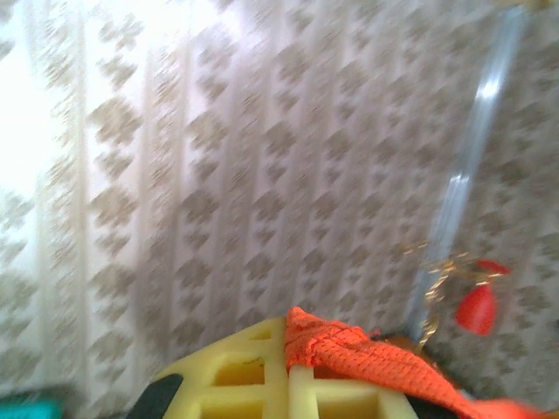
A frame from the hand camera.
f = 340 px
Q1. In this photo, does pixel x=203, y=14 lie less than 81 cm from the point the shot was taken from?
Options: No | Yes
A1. Yes

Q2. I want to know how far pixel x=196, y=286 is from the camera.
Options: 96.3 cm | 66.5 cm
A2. 66.5 cm

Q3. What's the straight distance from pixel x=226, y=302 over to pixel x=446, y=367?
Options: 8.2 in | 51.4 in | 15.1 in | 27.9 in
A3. 27.9 in

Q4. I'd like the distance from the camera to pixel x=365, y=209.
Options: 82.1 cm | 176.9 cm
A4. 82.1 cm

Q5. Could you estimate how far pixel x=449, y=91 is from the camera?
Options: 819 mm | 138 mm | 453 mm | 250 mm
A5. 819 mm

